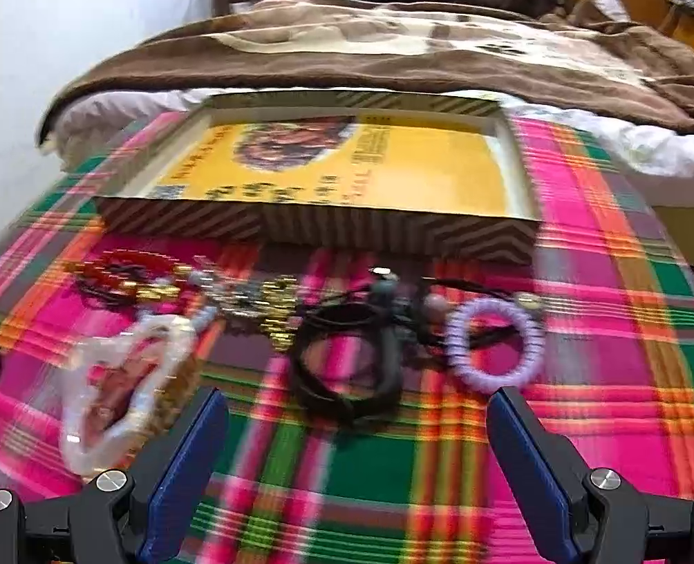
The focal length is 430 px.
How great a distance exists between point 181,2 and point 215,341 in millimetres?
2433

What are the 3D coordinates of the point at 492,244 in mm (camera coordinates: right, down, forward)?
(88, -23, 247)

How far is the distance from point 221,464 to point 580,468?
145 millimetres

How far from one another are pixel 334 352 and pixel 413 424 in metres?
0.055

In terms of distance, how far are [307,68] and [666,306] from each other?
739 mm

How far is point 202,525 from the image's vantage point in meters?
0.145

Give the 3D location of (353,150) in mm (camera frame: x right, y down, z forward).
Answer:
(6, -119, 372)

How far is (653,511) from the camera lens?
59mm

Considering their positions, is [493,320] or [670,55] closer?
[493,320]

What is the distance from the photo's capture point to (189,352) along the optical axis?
0.180 meters

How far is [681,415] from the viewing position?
16.3 centimetres

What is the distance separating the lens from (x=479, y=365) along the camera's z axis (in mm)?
201

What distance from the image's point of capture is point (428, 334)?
202mm

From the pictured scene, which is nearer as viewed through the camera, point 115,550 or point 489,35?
point 115,550

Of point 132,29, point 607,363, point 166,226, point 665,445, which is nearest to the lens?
point 665,445

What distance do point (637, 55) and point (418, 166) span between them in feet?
4.656

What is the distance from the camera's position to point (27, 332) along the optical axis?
224 millimetres

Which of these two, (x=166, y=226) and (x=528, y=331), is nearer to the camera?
(x=528, y=331)

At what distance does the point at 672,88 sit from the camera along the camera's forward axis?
0.803 meters

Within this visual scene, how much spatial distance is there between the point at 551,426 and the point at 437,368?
2.49 inches

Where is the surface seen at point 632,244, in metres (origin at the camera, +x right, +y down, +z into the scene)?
(0.216, -0.029, 0.270)

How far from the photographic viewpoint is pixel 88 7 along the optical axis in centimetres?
124.5

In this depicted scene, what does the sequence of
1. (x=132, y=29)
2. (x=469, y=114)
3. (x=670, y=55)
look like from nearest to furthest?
(x=469, y=114) → (x=670, y=55) → (x=132, y=29)
